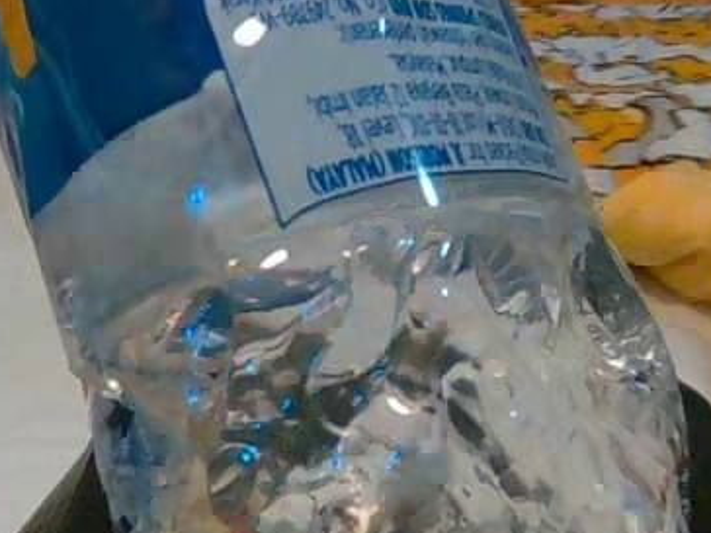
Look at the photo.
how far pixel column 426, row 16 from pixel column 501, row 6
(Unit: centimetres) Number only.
1.4
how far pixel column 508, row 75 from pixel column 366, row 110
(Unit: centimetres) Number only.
1.8
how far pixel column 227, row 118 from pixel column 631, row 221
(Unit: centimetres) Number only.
42.3
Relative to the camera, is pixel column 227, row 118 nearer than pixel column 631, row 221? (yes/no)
Yes.
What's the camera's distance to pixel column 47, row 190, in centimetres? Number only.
7.3
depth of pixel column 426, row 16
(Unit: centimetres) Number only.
7.4
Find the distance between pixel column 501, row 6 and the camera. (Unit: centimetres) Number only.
8.4
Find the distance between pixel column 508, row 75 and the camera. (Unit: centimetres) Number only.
7.8
